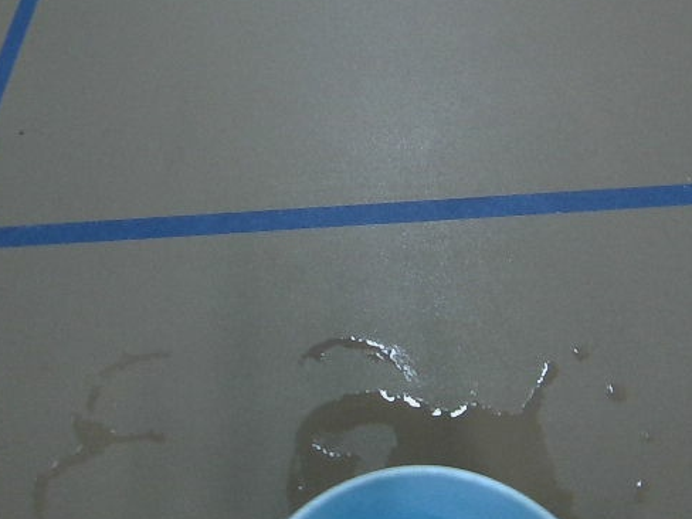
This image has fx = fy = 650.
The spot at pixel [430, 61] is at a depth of 303 millimetres.
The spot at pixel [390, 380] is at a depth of 226 millimetres.
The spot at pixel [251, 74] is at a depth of 307 millimetres.
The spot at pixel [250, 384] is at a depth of 229 millimetres.
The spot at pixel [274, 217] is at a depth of 264 millimetres.
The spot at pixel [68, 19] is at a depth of 337 millimetres.
